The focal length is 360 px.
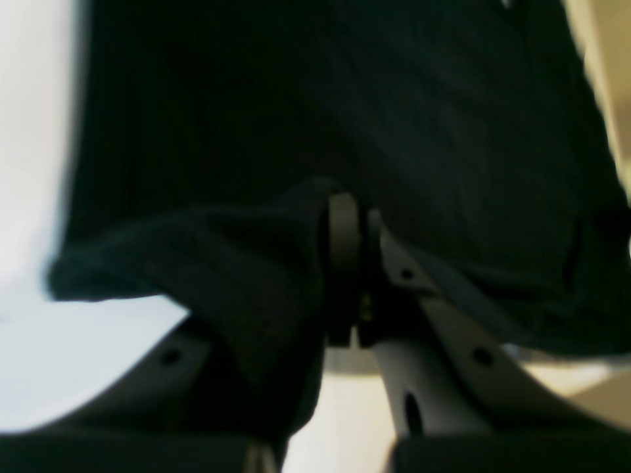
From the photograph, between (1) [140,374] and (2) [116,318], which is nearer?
(1) [140,374]

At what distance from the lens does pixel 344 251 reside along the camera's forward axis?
0.099m

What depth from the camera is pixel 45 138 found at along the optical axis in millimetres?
149

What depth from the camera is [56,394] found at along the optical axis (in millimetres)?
136

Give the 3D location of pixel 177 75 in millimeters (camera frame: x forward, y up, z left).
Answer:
(169, 75, 64)

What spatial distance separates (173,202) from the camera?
157 millimetres

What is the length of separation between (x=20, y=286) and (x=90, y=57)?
3.90 inches

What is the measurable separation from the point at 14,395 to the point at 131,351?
3.8cm

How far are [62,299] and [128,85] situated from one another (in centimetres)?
9.1

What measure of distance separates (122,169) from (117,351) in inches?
2.89

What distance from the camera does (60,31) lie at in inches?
6.27

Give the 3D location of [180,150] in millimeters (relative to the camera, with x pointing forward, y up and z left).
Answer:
(163, 38, 60)

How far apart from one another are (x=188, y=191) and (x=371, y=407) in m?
0.158

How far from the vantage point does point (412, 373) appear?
0.083 meters

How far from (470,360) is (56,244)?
0.152 metres

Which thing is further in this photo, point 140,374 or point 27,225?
point 27,225

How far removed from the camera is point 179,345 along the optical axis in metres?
0.072

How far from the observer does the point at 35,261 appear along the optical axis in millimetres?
140

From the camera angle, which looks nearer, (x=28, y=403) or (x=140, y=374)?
(x=140, y=374)

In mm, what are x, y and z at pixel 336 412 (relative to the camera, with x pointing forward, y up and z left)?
(197, -98, -12)

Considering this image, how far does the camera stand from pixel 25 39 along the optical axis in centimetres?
15.2
